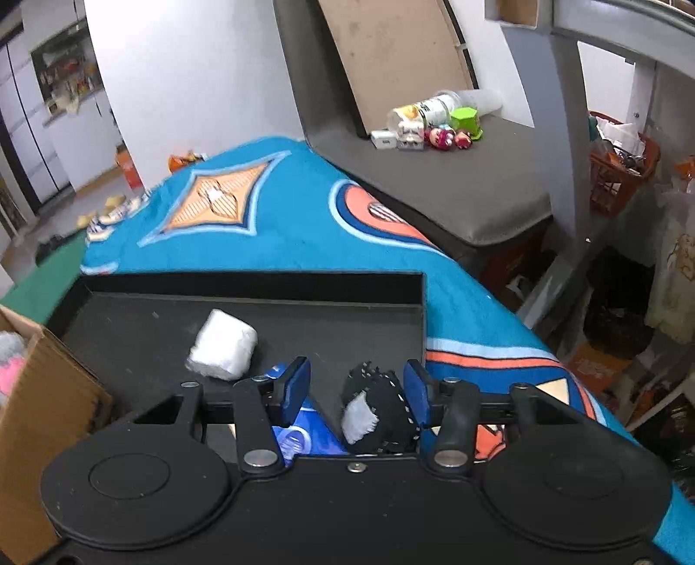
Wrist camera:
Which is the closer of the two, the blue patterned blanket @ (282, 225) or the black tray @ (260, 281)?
The black tray.
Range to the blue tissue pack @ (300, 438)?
15.9 cm.
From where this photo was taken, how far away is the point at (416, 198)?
38.3 cm.
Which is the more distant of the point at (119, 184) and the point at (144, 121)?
The point at (119, 184).
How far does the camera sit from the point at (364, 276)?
22.7 cm.
